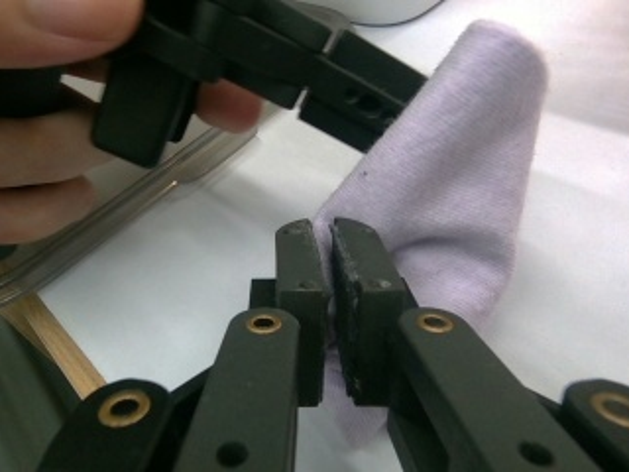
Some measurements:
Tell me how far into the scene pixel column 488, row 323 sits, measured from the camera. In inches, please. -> 4.6 inches.
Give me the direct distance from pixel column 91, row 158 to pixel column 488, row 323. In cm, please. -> 11.9 centimeters.
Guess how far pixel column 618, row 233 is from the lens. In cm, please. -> 13.3 centimeters.
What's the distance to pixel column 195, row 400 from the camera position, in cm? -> 6.0 centimeters.
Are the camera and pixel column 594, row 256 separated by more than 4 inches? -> Yes.
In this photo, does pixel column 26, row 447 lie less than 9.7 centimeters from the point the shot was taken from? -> No.
